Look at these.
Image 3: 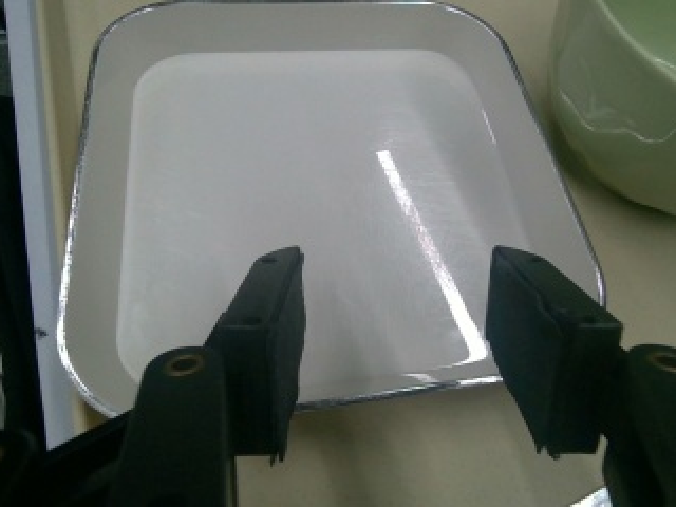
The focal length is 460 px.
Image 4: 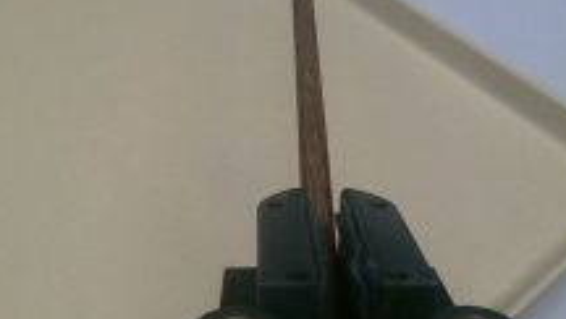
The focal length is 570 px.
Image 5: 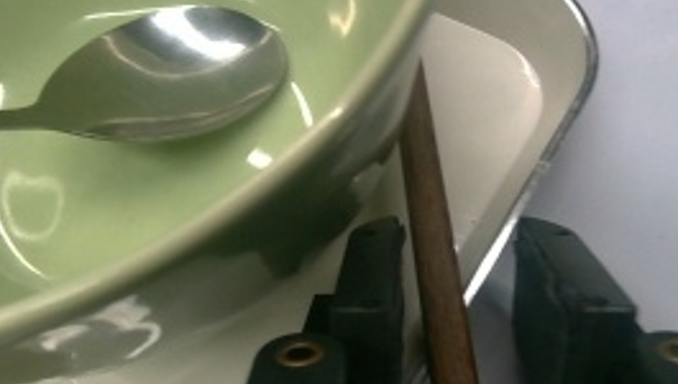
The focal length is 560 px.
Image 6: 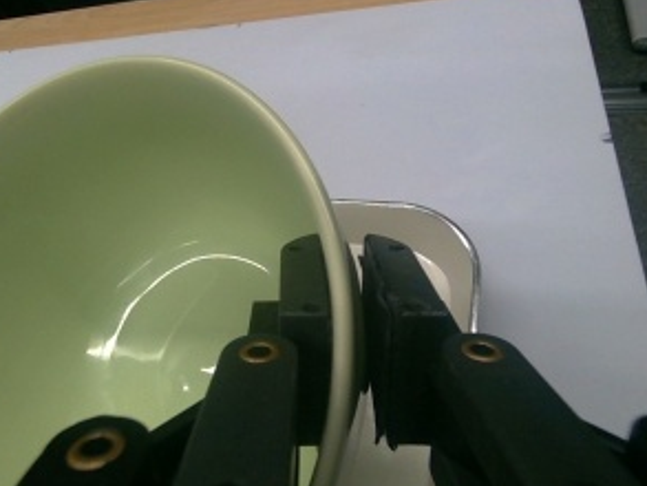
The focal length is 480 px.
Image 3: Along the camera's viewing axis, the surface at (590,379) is 2.7 inches out.
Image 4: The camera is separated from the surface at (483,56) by 9.4 inches.
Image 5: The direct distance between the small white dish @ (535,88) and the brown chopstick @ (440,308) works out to 3.0 inches.
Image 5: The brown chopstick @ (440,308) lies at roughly 3.2 inches from the camera.
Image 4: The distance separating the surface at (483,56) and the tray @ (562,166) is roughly 2.2 inches.
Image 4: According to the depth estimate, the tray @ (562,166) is 8.5 inches from the camera.
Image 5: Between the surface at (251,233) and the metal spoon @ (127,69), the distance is 2.9 inches.
